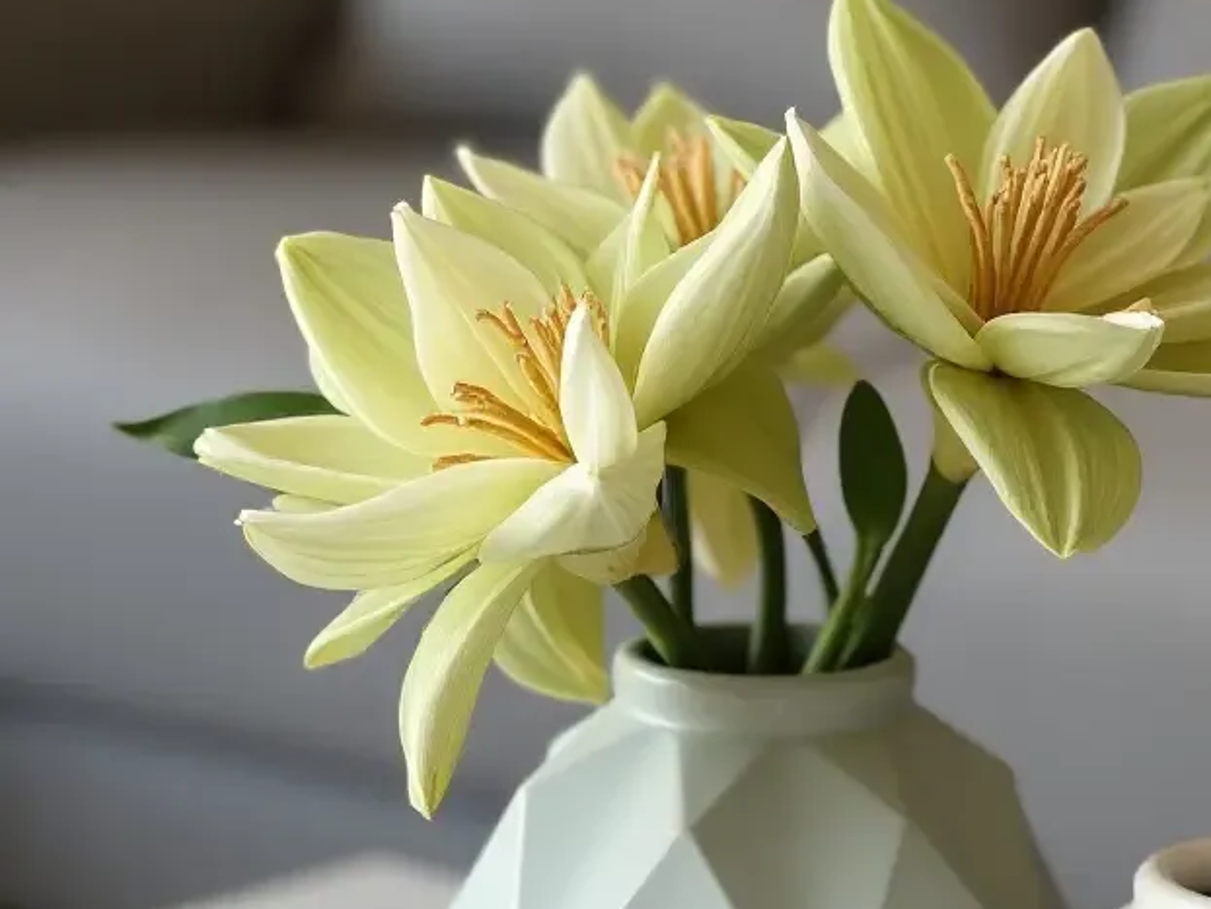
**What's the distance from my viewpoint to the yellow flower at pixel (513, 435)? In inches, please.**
36.8 inches

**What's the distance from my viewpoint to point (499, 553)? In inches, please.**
35.2 inches

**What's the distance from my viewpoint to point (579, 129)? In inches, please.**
41.8 inches

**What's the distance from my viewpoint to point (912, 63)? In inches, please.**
38.6 inches

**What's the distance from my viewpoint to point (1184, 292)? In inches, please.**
38.7 inches

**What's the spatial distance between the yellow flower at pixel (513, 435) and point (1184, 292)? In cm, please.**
15.8 centimeters

